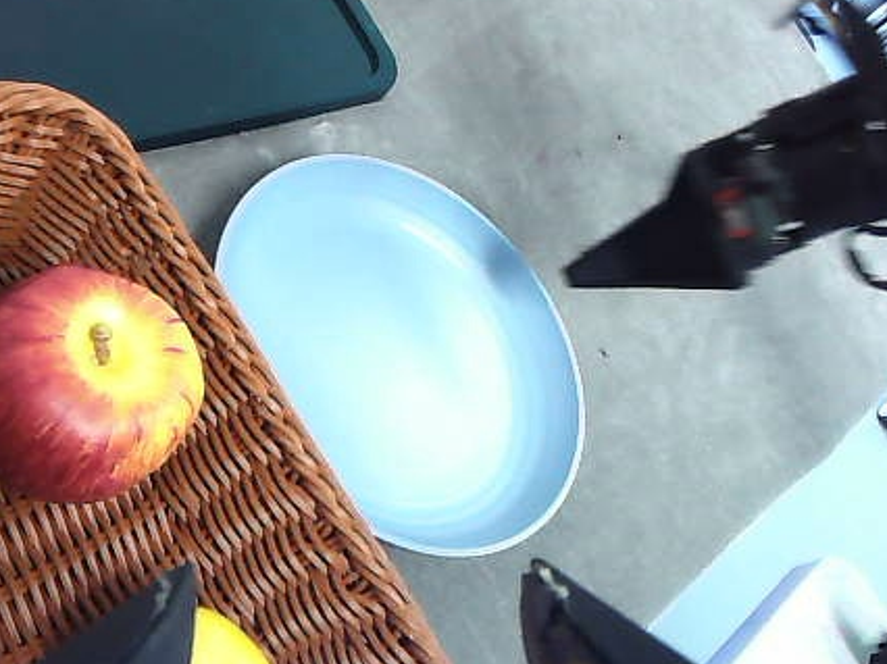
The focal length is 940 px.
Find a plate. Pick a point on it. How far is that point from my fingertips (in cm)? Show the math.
Where the fingertips would meet: pixel (360, 594), depth ≈ 13.3 cm
Plate: pixel (413, 338), depth ≈ 46.8 cm
Ahead = object depth - fingertip depth = 46.8 - 13.3 = 33.5 cm
Right of the fingertips ≈ 2.6 cm
Down from the fingertips ≈ -5.9 cm
Distance = √(ahead² + right² + down²) = √(33.5² + 2.6² + (-5.9)²) = 34.1 cm
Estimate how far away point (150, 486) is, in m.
0.350
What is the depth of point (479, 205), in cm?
54.0
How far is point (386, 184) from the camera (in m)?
0.476
